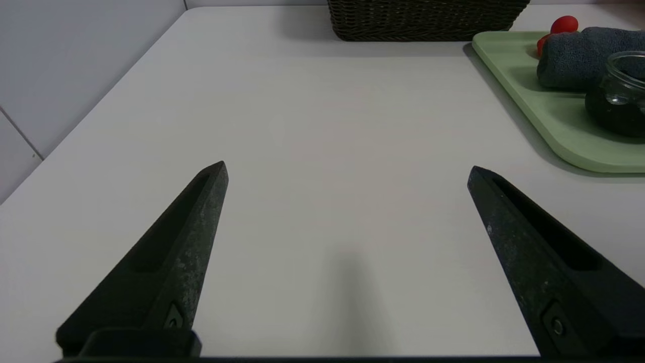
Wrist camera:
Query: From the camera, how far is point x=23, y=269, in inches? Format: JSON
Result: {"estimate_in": 8}
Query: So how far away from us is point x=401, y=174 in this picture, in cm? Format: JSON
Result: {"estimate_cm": 25}
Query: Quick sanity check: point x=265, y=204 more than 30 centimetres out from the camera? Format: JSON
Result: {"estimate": false}
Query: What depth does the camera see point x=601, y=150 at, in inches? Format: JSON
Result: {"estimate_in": 11}
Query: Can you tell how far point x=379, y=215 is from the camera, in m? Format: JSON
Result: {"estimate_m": 0.23}
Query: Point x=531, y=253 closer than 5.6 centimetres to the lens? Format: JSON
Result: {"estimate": false}
